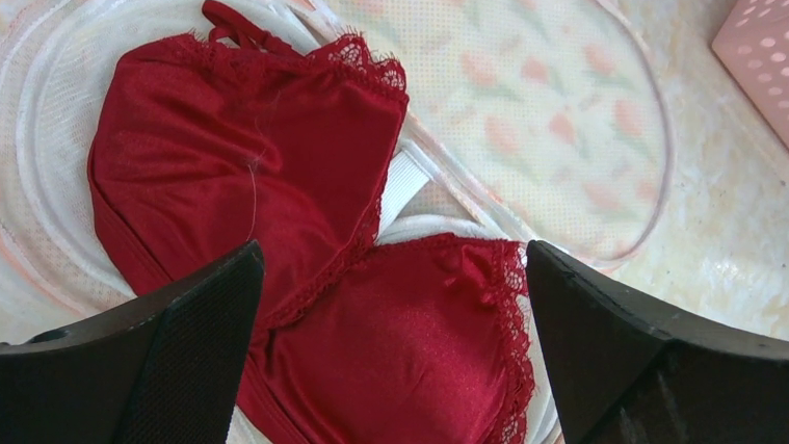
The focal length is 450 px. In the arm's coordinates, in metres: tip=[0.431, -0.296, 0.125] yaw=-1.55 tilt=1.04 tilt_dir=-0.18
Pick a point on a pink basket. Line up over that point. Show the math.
Pink basket: pixel (771, 38)
Where the gripper would land: (348, 253)
Gap right in the picture: about 0.311 m
Gap up in the picture: about 0.156 m
Picture right, in the arm's axes = (cos(yaw), sin(yaw)) = (cos(-1.55), sin(-1.55)) = (0.021, -1.000)
Picture up, in the arm's axes = (-sin(yaw), cos(yaw)) = (1.000, 0.021)
Move = gap right * picture right + gap up * picture up = 0.311 * (0.021, -1.000) + 0.156 * (1.000, 0.021) = (0.163, -0.308) m
Target = tip + move = (0.431, -0.296) + (0.163, -0.308) = (0.594, -0.604) m
Length of the move = sqrt(0.163^2 + (-0.308)^2) = 0.348 m
Lined up already (within 0.02 m)? 0.348 >= 0.02, so no
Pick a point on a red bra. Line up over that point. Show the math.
Red bra: pixel (245, 139)
Where the gripper would land: (348, 253)
Gap right in the picture: about -0.049 m
Gap up in the picture: about 0.054 m
Picture right, in the arm's axes = (cos(yaw), sin(yaw)) = (cos(-1.55), sin(-1.55)) = (0.021, -1.000)
Picture up, in the arm's axes = (-sin(yaw), cos(yaw)) = (1.000, 0.021)
Move = gap right * picture right + gap up * picture up = -0.049 * (0.021, -1.000) + 0.054 * (1.000, 0.021) = (0.053, 0.050) m
Target = tip + move = (0.431, -0.296) + (0.053, 0.050) = (0.484, -0.246) m
Length of the move = sqrt(0.053^2 + 0.050^2) = 0.073 m
Lined up already (within 0.02 m)? 0.073 >= 0.02, so no
